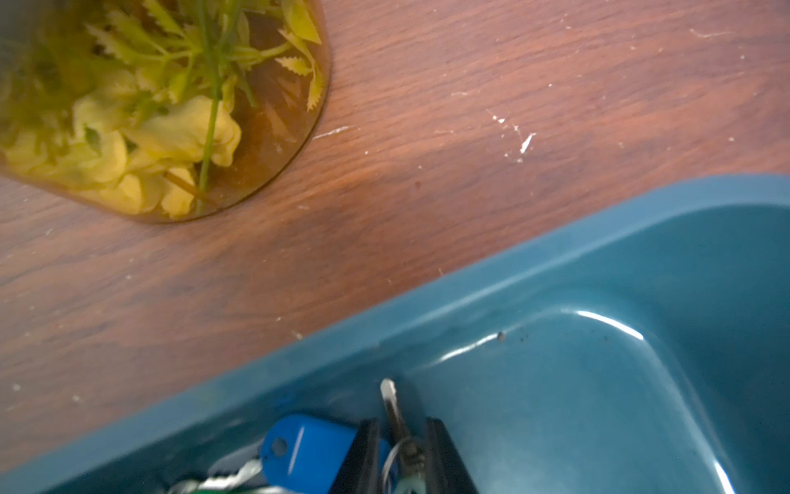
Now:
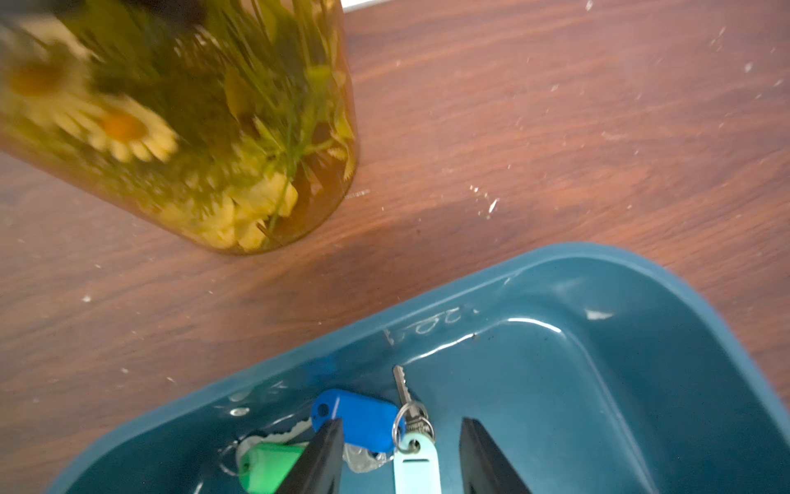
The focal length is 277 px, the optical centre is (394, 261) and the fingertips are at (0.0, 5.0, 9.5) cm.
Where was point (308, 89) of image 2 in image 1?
out of view
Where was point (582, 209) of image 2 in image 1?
[659, 144]
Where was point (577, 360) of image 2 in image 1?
[653, 369]
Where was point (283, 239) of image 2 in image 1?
[225, 199]
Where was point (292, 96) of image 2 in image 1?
out of view
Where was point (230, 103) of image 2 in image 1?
out of view
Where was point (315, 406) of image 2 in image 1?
[269, 441]
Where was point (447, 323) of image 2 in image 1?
[461, 324]
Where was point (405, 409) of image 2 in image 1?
[398, 448]
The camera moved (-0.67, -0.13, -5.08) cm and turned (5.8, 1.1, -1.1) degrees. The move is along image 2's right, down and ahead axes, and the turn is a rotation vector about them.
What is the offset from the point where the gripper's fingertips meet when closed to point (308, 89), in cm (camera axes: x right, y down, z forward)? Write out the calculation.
Match in image 1: out of view, so can't triangulate
Estimated depth ≈ 10.5 cm
Right of the camera ≈ -3.3 cm
Down from the camera ≈ -6.1 cm
Offset = (right, down, depth) − fingertips = (-3.3, -6.1, 10.5) − (0.0, 5.0, 9.5) = (-3.3, -11.1, 1.0) cm
Between the fingers? no
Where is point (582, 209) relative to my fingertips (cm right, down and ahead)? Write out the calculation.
Match in image 1: (659, 144)
Lens distortion: small
With the camera's turn undone = (659, 144) rotated by (-5.8, -1.1, 1.1) degrees = (642, 182)
Parallax in x = 642 − 582 = 60 px
Pixels from centre = 642 − 394 = 248 px
Depth = (focal length × move right − pixels from centre × move ahead) ÷ parallax = (277 × (-0.67) − 248 × (-5.08)) ÷ 60 = (-185.59 − (-1259.84)) ÷ 60 = 1074.25 ÷ 60 = 17.9 cm
Right of the camera ≈ 12.1 cm
Down from the camera ≈ -3.2 cm
Offset = (right, down, depth) − fingertips = (12.1, -3.2, 17.9) − (0.0, 5.0, 9.5) = (12.1, -8.2, 8.4) cm
Between the fingers? no
